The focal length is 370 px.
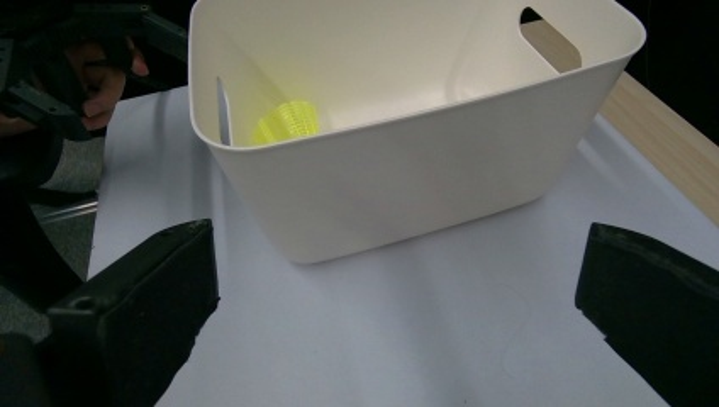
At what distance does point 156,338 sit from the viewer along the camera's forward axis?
6.6 cm

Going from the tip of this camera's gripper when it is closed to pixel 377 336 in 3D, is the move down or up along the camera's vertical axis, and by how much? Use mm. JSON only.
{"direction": "down", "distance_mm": 89}

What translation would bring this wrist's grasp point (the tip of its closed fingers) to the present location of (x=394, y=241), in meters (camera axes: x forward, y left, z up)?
(0.182, -0.019, -0.024)

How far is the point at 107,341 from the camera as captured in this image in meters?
0.05

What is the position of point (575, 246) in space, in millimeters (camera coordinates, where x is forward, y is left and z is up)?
(296, -175, -35)

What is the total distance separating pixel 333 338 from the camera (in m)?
0.27

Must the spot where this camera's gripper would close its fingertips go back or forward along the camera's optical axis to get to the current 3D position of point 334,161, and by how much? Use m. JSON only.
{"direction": "forward", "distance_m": 0.082}

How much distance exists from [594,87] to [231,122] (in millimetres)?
239

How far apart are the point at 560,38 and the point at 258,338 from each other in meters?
0.47

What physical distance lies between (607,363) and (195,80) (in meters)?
0.32

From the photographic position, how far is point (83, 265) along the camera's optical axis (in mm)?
1061

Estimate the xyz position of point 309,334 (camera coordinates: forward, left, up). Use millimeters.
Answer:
(269, 36, -96)

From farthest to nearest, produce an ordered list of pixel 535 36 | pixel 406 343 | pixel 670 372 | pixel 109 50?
1. pixel 535 36
2. pixel 109 50
3. pixel 406 343
4. pixel 670 372

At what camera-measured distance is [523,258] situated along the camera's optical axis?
292mm

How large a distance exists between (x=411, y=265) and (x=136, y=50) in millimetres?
287

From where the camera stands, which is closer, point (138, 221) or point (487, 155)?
point (487, 155)

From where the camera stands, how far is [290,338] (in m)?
0.27

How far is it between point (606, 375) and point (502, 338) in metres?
0.07

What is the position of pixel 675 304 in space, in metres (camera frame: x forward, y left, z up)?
(0.065, -0.056, -0.018)

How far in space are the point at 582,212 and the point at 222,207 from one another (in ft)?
1.04

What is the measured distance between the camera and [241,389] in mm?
251

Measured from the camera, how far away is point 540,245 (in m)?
0.30

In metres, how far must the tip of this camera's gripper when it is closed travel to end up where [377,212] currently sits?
0.14

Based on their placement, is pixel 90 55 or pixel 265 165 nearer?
pixel 265 165

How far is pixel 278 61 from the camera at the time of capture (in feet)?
1.09

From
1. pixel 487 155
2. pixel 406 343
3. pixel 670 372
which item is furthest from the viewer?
pixel 406 343

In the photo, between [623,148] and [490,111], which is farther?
[623,148]
